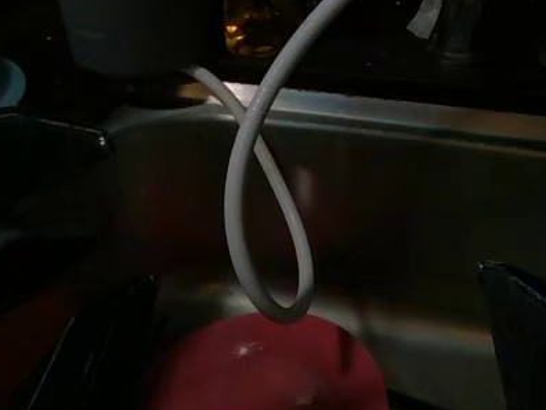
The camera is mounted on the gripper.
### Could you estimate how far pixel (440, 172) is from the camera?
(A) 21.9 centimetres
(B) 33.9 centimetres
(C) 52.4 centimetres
B

